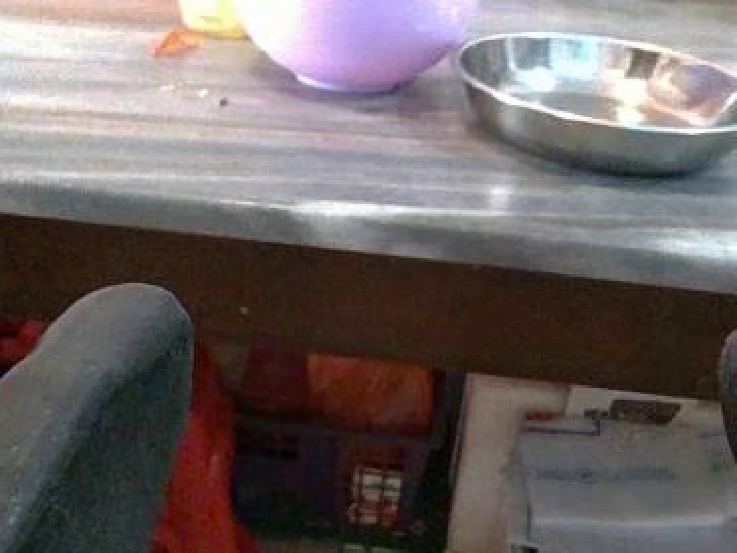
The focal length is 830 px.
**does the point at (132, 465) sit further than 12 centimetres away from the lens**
No

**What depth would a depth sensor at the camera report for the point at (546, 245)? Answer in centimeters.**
30.6 centimetres

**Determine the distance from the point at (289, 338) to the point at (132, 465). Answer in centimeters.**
27.1 centimetres

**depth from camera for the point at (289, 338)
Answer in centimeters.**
35.1 centimetres

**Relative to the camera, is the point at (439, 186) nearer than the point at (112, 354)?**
No

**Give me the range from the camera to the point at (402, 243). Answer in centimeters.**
31.3 centimetres

